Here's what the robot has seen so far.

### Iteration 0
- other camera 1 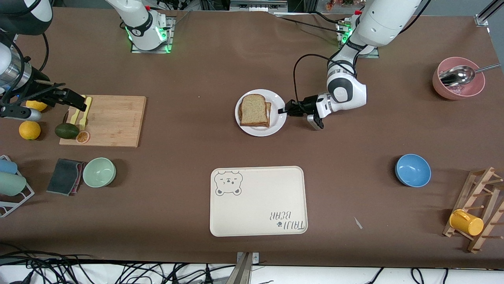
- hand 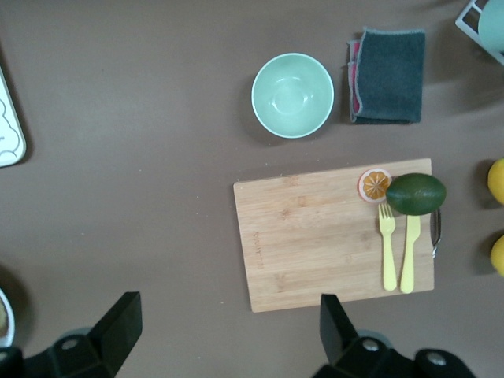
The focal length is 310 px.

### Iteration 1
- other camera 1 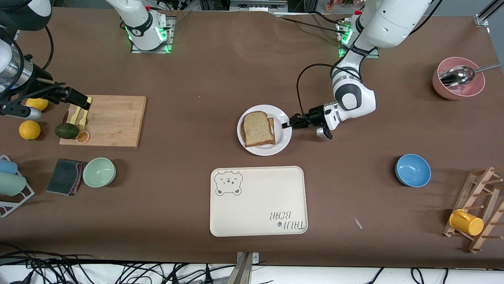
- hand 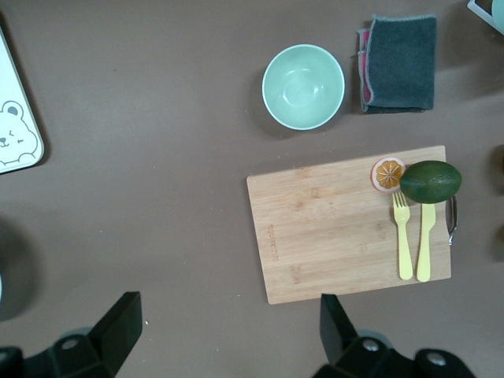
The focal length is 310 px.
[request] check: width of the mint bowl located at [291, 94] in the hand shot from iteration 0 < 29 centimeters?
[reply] Yes.
